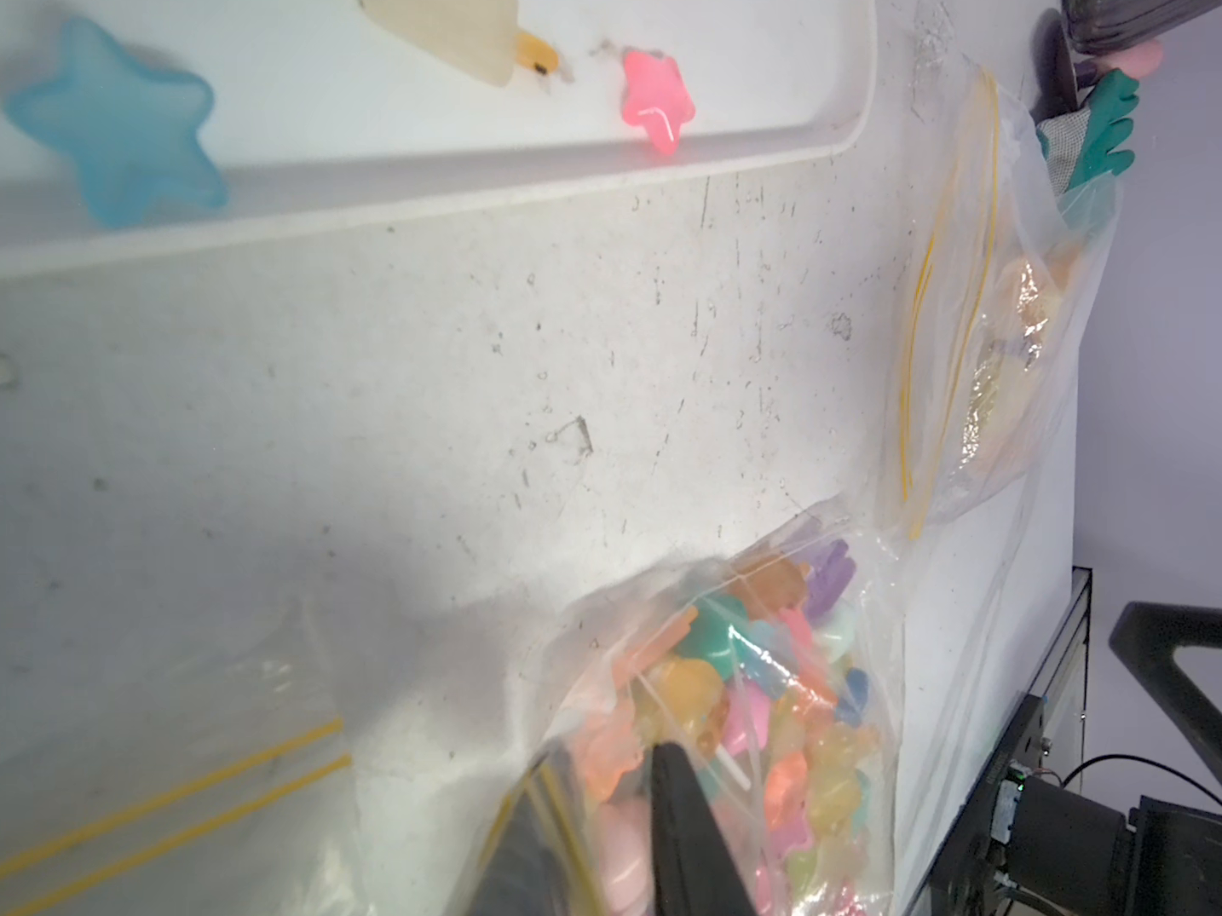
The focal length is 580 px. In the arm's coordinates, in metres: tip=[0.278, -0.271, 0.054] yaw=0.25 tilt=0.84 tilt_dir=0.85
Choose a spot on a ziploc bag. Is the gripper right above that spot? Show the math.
Ziploc bag: pixel (152, 843)
Spot straight below the gripper: (505, 700)
Offset right in the picture ≈ -0.058 m
Offset up in the picture ≈ -0.002 m
Picture right, in the arm's axes = (cos(yaw), sin(yaw)) = (cos(0.25), sin(0.25)) = (0.969, 0.247)
Picture up, in the arm's axes = (-sin(yaw), cos(yaw)) = (-0.247, 0.969)
Move = offset right × picture right + offset up × picture up = -0.058 × (0.969, 0.247) + (-0.002) × (-0.247, 0.969) = (-0.056, -0.016) m
Goal = tip + move = (0.278, -0.271) + (-0.056, -0.016) = (0.222, -0.287) m
Length of the move = √((-0.056)² + (-0.016)²) = 0.058 m
Lined up (within 0.02 m)? 0.058 ≥ 0.02, so no
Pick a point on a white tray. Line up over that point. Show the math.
White tray: pixel (352, 132)
Spot straight below the gripper: (505, 700)
Offset right in the picture ≈ -0.032 m
Offset up in the picture ≈ 0.097 m
Picture right, in the arm's axes = (cos(yaw), sin(yaw)) = (cos(0.25), sin(0.25)) = (0.969, 0.247)
Picture up, in the arm's axes = (-sin(yaw), cos(yaw)) = (-0.247, 0.969)
Move = offset right × picture right + offset up × picture up = -0.032 × (0.969, 0.247) + 0.097 × (-0.247, 0.969) = (-0.055, 0.086) m
Goal = tip + move = (0.278, -0.271) + (-0.055, 0.086) = (0.223, -0.185) m
Length of the move = √((-0.055)² + 0.086²) = 0.102 m
Lined up to begin with (within 0.02 m)? 0.102 ≥ 0.02, so no
